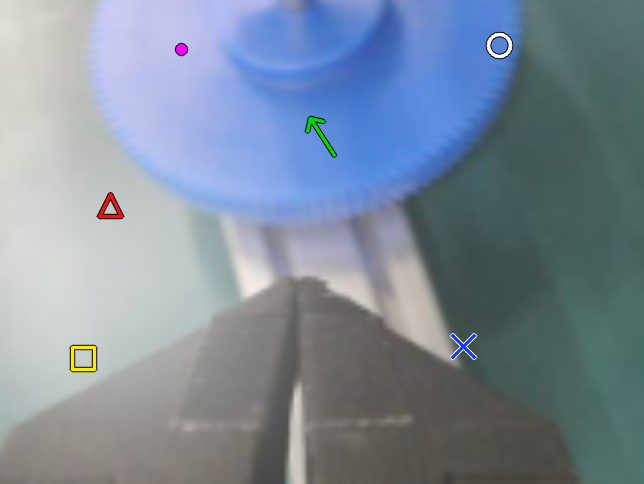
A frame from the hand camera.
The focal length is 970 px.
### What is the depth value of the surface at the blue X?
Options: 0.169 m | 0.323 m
0.323 m

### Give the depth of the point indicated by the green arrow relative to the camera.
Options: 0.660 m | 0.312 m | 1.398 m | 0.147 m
0.312 m

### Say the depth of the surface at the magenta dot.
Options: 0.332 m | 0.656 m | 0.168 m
0.332 m

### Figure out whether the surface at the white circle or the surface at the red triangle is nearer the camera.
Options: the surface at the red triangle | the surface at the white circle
the surface at the white circle

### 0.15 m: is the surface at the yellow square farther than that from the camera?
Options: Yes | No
Yes

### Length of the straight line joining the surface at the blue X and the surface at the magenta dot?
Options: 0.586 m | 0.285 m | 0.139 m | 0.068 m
0.139 m

